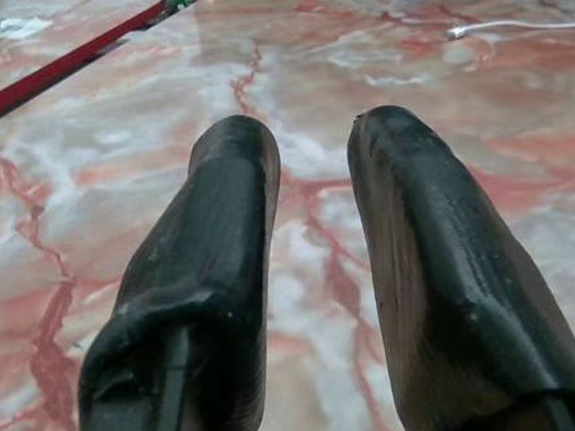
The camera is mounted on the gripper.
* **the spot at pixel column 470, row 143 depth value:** 39 cm.
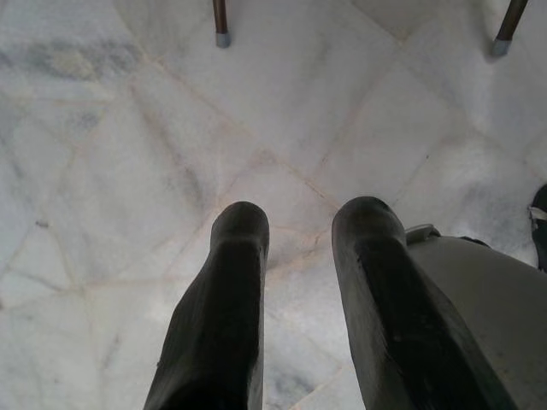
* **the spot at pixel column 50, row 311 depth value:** 75 cm.
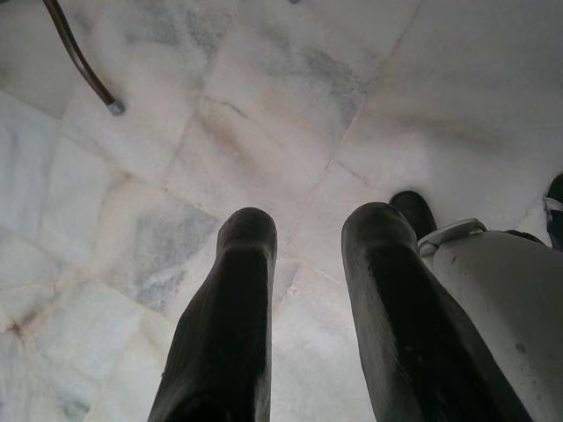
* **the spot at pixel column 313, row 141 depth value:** 61 cm.
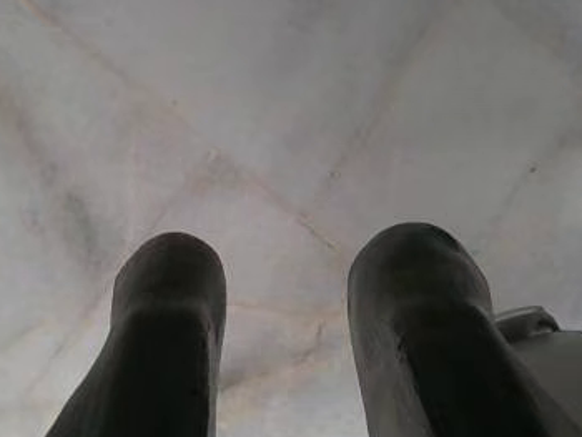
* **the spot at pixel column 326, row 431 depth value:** 63 cm.
